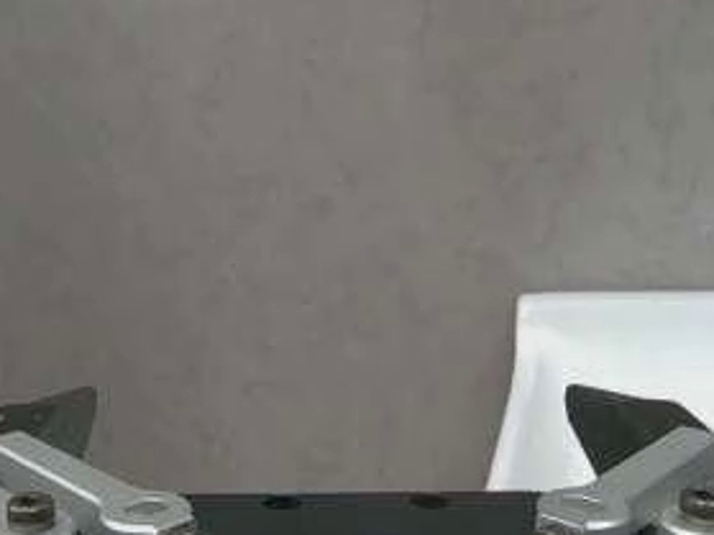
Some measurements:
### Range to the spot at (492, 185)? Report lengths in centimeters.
Roughly 71.1 cm from the viewpoint.

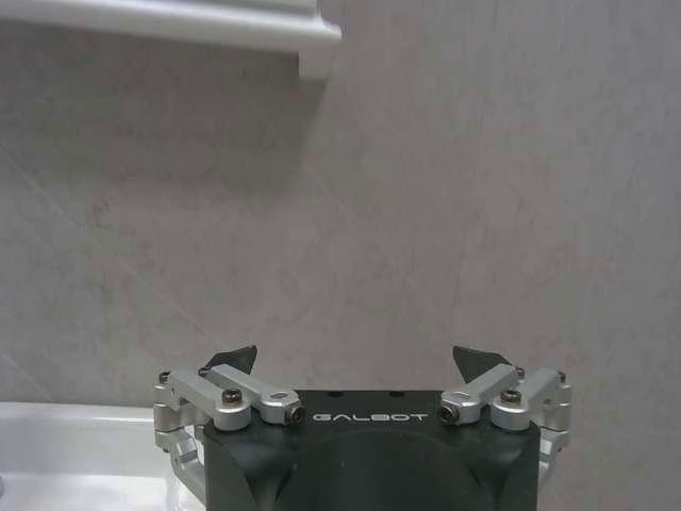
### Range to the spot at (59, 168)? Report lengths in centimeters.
Roughly 40.1 cm from the viewpoint.

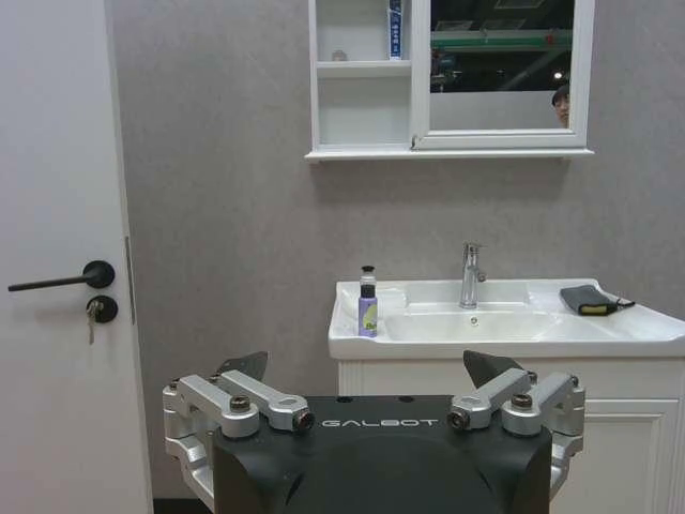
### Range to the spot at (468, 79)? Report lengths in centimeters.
Roughly 115.0 cm from the viewpoint.

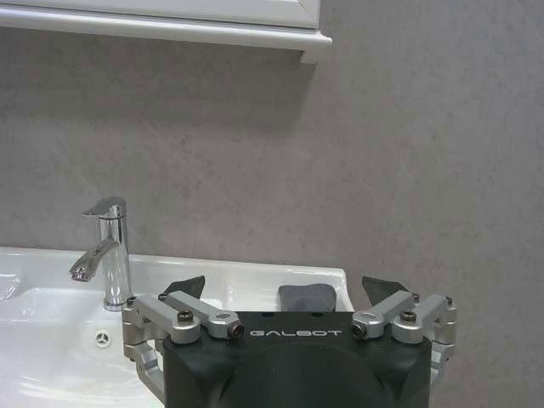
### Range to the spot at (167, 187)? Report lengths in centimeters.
Roughly 60.0 cm from the viewpoint.

